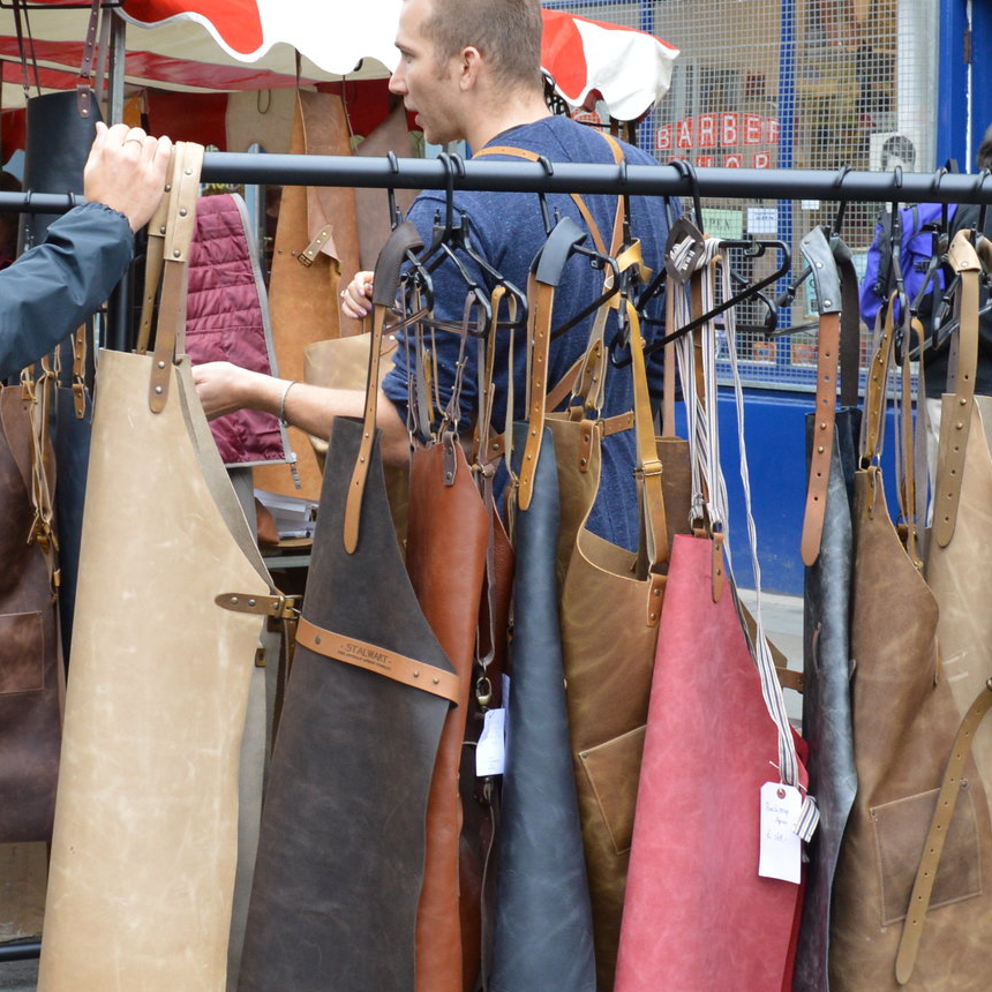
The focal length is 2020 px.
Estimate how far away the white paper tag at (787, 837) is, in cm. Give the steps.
Endpoints: (789, 784), (786, 882)
Real size ≈ 12.7 cm
Size in the image = √((789 - 786)² + (882 - 784)²) = 98 px
Depth = focal length × real size / size in the image = 2020 × 12.7 / 98 = 261.8 cm
